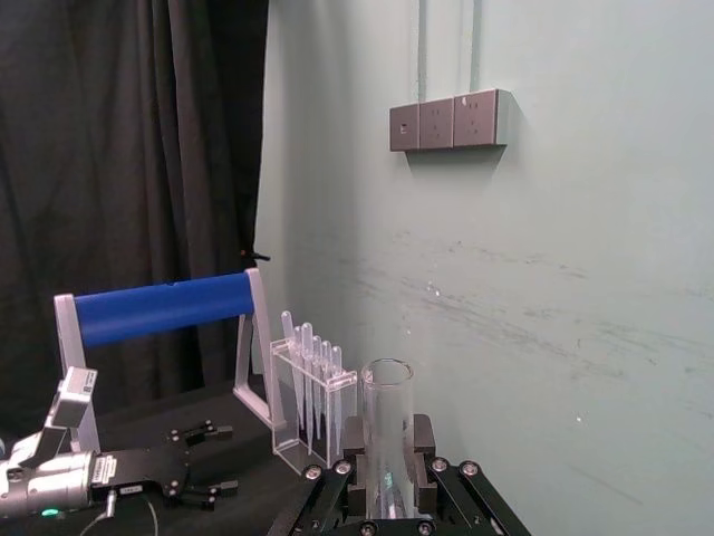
**Question:** Pixel x=421, y=370 — depth in millimeters? Use a full sentence.
**Answer:** The distance from the camera to pixel x=421, y=370 is 999 mm.

**Question:** Camera distance of pixel x=380, y=498 in millimeters? Use a full sentence.
**Answer:** Pixel x=380, y=498 lies at roughly 149 mm from the camera.

**Question:** Which object, the test tube located at x=387, y=437 or pixel x=444, y=391, has more distance to the camera? Use a full sentence.
**Answer:** Between the test tube located at x=387, y=437 and pixel x=444, y=391, the greater distance from the camera belongs to pixel x=444, y=391.

**Question:** Say the depth of pixel x=395, y=335. Answer in millimeters. Use a full sentence.
**Answer:** From the lens, pixel x=395, y=335 is about 1054 mm away.

**Question:** Give me the range from the camera to pixel x=56, y=141. Answer in millimeters. Use a full sentence.
**Answer:** Measured from the camera, pixel x=56, y=141 is 1087 mm away.

**Question:** Find the real distance, not the image one, between the test tube located at x=387, y=437 and pixel x=380, y=498. Answer in millimeters. Use a full sentence.
**Answer:** The test tube located at x=387, y=437 and pixel x=380, y=498 sit about 21 mm from each other.

**Question:** How far does the camera sit from pixel x=37, y=303 in millimeters? Use a full sentence.
**Answer:** In this image, the depth of pixel x=37, y=303 is roughly 1138 mm.

